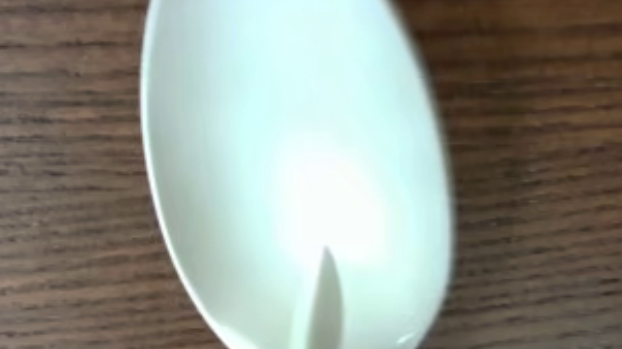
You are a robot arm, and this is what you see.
What distance is the spot at pixel x=589, y=102 from the camera at in cm? -> 8.9 centimeters
I'm checking: the spot at pixel x=614, y=325 further than 20 centimeters from the camera? -> no
i need the depth for the spot at pixel x=114, y=29
Report lengths in cm. -> 8.8 centimeters
